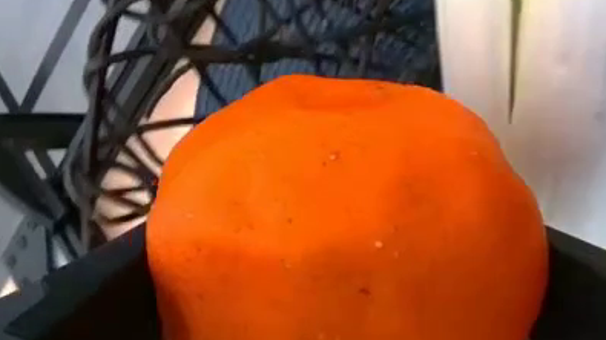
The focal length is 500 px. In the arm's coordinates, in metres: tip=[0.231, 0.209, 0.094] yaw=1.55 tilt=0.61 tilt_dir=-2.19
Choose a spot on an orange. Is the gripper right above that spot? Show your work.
Orange: pixel (347, 247)
Going straight down, the gripper lands at: (341, 246)
Error right in the picture ≈ 0.016 m
Error up in the picture ≈ 0.007 m
Picture right, in the arm's axes = (cos(yaw), sin(yaw)) = (cos(1.55), sin(1.55)) = (0.021, 1.000)
Picture up, in the arm's axes = (-sin(yaw), cos(yaw)) = (-1.000, 0.021)
Move = error right * picture right + error up * picture up = 0.016 * (0.021, 1.000) + 0.007 * (-1.000, 0.021) = (-0.007, 0.016) m
Target = tip + move = (0.231, 0.209) + (-0.007, 0.016) = (0.224, 0.225) m
Distance to move = sqrt((-0.007)^2 + 0.016^2) = 0.017 m
Lined up (within 0.02 m)? 0.017 < 0.02, so yes
